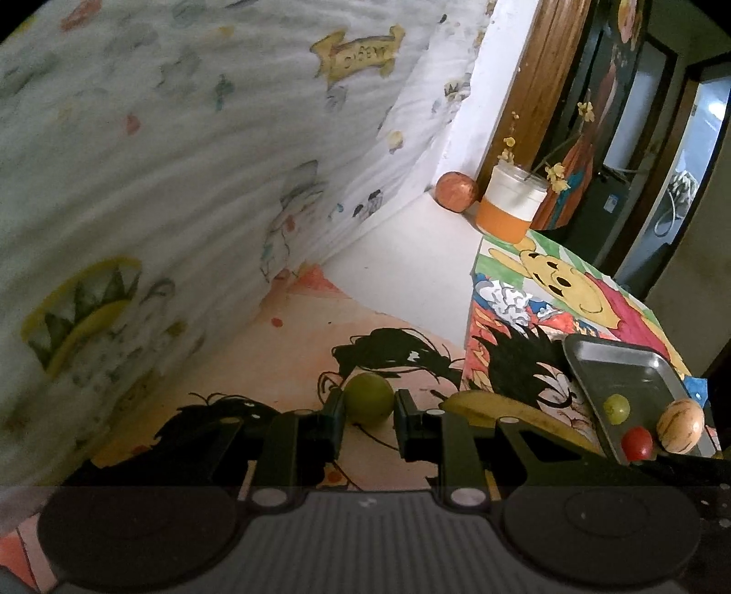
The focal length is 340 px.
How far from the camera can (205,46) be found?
53mm

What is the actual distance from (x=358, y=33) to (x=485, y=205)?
38.1 centimetres

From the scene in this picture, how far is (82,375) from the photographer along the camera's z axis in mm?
64

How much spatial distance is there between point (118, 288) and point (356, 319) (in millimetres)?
171

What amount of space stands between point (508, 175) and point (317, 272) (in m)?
0.313

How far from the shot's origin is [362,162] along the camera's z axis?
0.190m

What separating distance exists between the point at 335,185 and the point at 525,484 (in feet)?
0.518

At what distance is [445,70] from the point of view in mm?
223

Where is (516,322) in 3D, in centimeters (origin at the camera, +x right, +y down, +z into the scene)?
(13.5, 0.5, 29.2)

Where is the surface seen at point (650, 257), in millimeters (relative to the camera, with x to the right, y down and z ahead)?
(2018, -426, 1775)

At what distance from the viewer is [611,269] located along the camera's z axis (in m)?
1.949

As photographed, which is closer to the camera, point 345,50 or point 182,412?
point 345,50

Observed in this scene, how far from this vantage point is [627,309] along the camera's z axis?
0.430 meters

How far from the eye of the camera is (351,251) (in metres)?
0.291

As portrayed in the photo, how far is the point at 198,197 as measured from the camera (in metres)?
0.082

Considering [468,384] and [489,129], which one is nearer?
[468,384]

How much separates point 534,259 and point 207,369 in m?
0.444

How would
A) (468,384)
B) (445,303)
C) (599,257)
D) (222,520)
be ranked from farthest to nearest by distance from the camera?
(599,257) → (445,303) → (468,384) → (222,520)

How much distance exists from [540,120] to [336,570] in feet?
1.912

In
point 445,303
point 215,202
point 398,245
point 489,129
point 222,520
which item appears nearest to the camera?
point 222,520

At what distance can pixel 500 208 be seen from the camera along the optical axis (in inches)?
16.55

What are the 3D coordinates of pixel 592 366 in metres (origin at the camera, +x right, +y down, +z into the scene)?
(0.213, 0.047, 0.270)

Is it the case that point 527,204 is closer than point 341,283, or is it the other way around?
point 341,283
